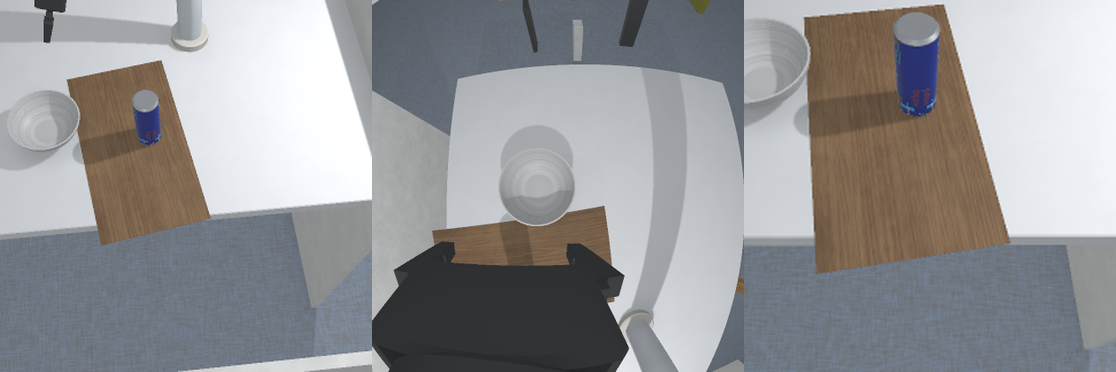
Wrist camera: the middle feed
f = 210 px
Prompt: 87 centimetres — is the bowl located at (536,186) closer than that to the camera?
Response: Yes

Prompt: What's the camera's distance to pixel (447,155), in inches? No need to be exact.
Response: 38

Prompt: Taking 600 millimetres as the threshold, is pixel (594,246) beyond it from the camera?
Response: No

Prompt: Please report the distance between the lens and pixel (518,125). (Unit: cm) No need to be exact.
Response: 46

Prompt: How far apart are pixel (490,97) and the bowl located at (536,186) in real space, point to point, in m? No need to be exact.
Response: 0.26

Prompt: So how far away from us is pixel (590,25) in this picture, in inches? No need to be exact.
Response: 59

